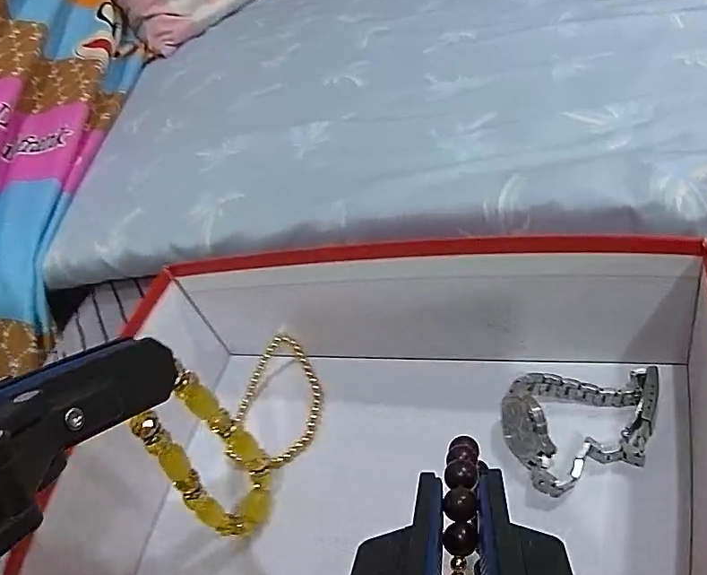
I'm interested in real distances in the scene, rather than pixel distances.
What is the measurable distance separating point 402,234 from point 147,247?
178 mm

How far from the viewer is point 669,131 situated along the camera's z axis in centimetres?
24.1

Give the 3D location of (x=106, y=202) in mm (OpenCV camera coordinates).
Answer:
(-205, -73, 422)

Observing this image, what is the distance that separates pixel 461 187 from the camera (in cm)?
26.3

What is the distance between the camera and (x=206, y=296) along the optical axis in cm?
25.9

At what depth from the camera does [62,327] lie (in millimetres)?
413

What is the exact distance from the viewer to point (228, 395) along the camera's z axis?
10.63 inches

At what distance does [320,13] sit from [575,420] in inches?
22.58

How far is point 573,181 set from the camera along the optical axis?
23.8 centimetres

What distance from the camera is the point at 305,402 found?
24.6 cm

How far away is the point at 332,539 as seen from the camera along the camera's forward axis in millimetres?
195

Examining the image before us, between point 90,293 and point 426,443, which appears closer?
point 426,443

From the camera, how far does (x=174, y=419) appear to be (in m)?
0.253

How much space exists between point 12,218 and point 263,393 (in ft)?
1.125

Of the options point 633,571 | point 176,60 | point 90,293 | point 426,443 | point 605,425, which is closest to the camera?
point 633,571

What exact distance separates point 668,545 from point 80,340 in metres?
0.375

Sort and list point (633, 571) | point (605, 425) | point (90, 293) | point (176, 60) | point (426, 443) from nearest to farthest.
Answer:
point (633, 571) < point (605, 425) < point (426, 443) < point (90, 293) < point (176, 60)

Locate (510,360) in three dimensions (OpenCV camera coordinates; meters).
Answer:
(0.064, 0.030, 0.220)

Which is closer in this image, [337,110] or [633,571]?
[633,571]

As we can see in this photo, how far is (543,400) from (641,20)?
33.3 centimetres

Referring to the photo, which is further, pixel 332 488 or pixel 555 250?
pixel 332 488

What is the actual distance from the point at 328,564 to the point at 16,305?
351 millimetres

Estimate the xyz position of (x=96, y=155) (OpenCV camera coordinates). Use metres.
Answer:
(-0.271, -0.140, 0.525)
